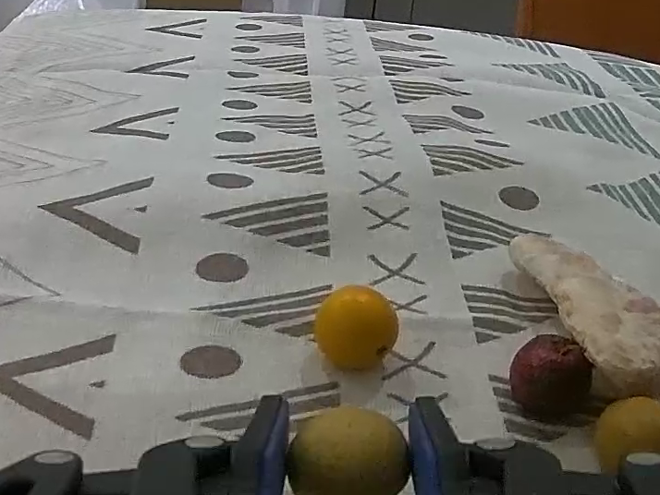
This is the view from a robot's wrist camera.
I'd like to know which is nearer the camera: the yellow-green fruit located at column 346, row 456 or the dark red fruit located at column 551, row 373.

The yellow-green fruit

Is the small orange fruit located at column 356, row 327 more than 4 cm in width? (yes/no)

No

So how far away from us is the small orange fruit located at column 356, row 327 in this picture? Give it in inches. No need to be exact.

Roughly 8 in

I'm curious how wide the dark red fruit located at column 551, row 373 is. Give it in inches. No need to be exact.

Roughly 1 in

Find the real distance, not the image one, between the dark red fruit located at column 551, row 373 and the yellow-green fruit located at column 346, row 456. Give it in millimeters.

Roughly 89 mm

